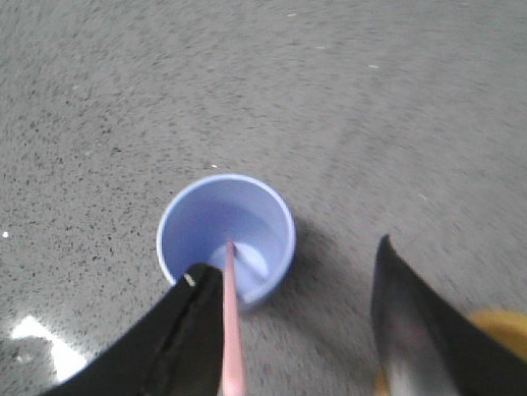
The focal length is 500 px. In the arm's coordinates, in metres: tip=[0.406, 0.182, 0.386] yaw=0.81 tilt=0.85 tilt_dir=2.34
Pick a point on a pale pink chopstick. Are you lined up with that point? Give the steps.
Pale pink chopstick: pixel (233, 379)
Where the gripper would land, going straight down: (279, 384)
Offset right in the image ≈ -0.019 m
Offset up in the image ≈ -0.012 m
Image right, in the arm's axes = (cos(yaw), sin(yaw)) = (cos(0.81), sin(0.81)) = (0.689, 0.724)
Image up, in the arm's axes = (-sin(yaw), cos(yaw)) = (-0.724, 0.689)
Move = offset right · image right + offset up · image up = -0.019 · (0.689, 0.724) + (-0.012) · (-0.724, 0.689) = (-0.004, -0.022) m
Target = tip + move = (0.406, 0.182) + (-0.004, -0.022) = (0.402, 0.160) m
Length of the move = √((-0.004)² + (-0.022)²) = 0.022 m
Lined up (within 0.02 m)? 0.022 ≥ 0.02, so no
